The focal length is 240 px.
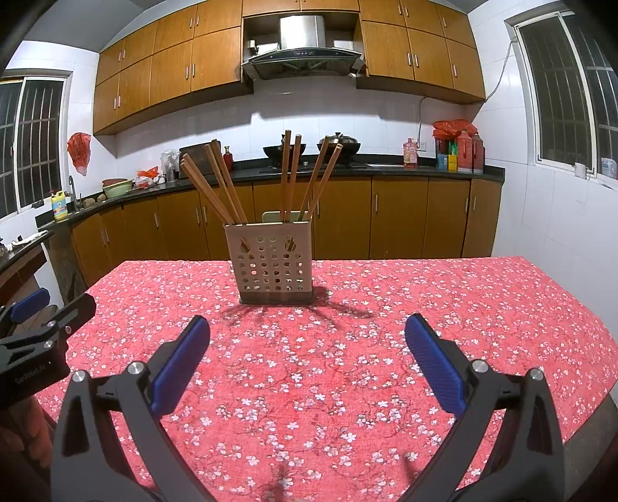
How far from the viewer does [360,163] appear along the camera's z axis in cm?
178.8

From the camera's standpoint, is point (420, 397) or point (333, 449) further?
point (420, 397)

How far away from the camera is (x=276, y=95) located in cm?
166.8

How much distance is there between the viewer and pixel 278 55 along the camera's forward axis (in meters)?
1.186

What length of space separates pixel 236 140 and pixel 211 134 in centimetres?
24.8

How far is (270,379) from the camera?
0.804 feet

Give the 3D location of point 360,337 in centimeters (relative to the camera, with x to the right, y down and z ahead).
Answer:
(7.2, 11.8, 30.6)

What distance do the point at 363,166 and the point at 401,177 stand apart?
318 millimetres

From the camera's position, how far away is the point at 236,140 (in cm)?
180.6

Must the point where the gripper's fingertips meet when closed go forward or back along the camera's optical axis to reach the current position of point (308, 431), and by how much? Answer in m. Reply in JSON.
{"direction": "forward", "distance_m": 0.053}

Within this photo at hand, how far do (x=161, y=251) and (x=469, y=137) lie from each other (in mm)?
2613

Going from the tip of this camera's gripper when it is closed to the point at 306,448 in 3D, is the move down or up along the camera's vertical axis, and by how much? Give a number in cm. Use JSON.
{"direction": "down", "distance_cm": 14.5}

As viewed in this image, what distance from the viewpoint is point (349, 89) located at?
1.643 m

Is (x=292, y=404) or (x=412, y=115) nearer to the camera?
(x=292, y=404)

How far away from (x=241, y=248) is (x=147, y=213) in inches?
62.46

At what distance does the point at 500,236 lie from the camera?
1.473 m

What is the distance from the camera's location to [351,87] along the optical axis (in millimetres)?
1637

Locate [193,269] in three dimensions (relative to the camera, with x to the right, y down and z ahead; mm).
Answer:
(-269, 42, 510)

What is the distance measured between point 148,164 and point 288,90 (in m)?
1.503

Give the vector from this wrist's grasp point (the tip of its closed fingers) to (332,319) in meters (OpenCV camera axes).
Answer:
(0.035, 0.065, 0.219)

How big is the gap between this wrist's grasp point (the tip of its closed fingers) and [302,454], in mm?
151

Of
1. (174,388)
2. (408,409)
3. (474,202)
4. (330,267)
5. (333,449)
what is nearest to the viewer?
(174,388)

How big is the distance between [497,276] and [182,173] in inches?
87.96

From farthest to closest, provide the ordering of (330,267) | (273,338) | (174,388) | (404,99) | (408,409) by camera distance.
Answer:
1. (404,99)
2. (330,267)
3. (273,338)
4. (408,409)
5. (174,388)

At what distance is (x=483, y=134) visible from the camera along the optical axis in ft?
4.812

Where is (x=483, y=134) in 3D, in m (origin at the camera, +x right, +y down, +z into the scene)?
(1.543, -1.032, 1.479)

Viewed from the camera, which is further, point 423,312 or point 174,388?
point 423,312
